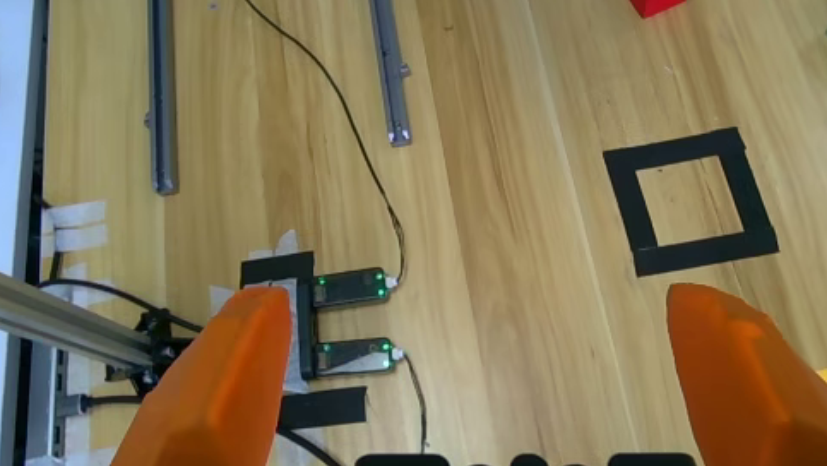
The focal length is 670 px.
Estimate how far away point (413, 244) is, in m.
0.498
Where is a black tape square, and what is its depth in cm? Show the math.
Position in the image: (721, 144)
Edge pixels: (622, 215), (757, 189)
Apparent size = √((757 − 622)² + (215 − 189)²) = 137 px
Actual size ≈ 10.0 cm
Distance = focal length × actual size / apparent size = 670 × 10.0 / 137 = 48.9 cm
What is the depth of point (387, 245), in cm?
50.0
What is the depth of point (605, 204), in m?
0.494
